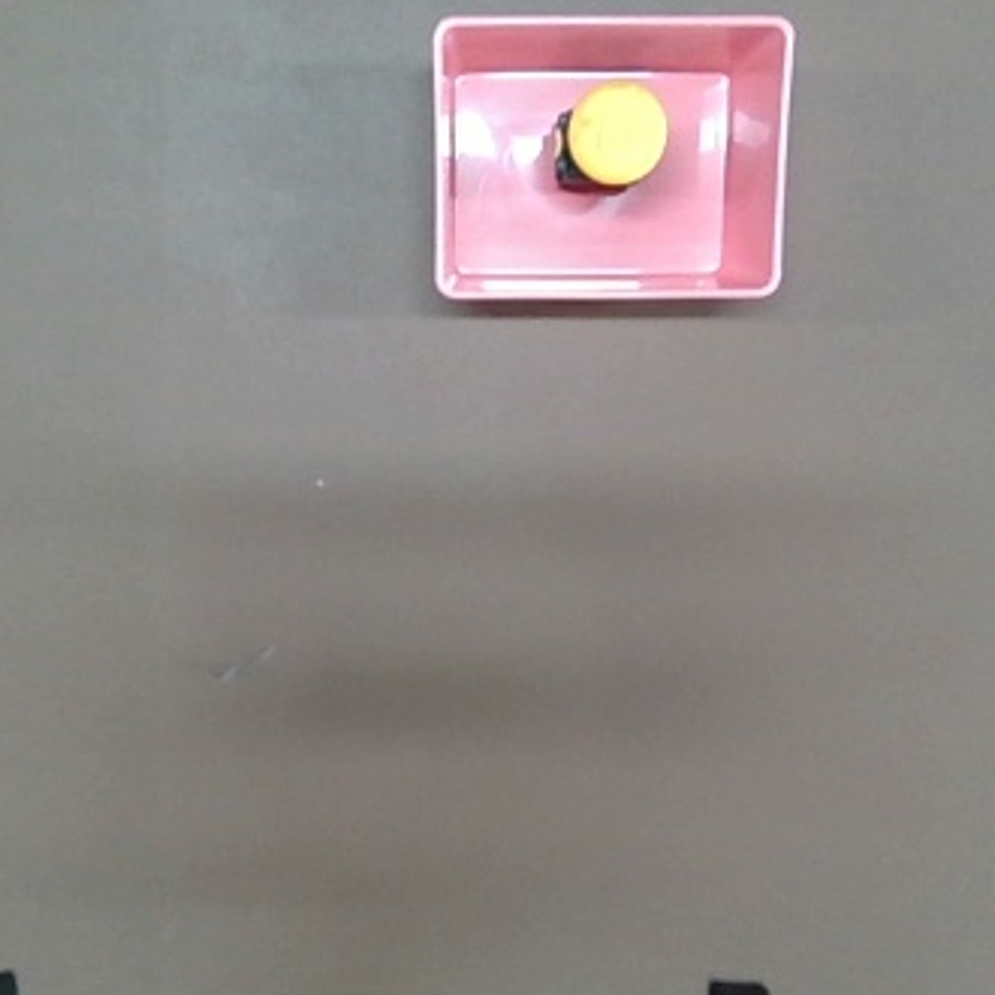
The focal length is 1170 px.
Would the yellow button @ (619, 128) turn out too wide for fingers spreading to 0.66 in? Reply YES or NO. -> YES
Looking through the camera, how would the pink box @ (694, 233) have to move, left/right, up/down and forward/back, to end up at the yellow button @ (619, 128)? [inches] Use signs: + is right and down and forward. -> [-1.9, -0.6, -3.5]
